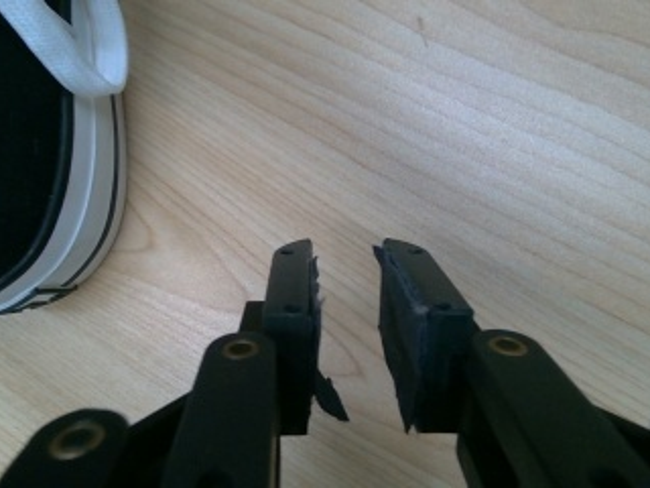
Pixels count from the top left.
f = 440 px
The surface at <581, 332> vs the surface at <421, 340>: how much deeper into the scene is the first in m? No need to be exact.
approximately 0.06 m

The surface at <309, 68> vs the surface at <242, 381>: how much deeper into the scene is the first in m? No need to be exact.
approximately 0.08 m

The surface at <620, 76> vs the surface at <484, 371>: how much deeper into the scene is the first in m? No need to be exact.
approximately 0.07 m

i need the depth for the surface at <228, 108>
In m, please. No need to be exact.
approximately 0.14 m

How far is it from the surface at <228, 108> over to the surface at <581, 332> in m? No need to be exact.
approximately 0.13 m

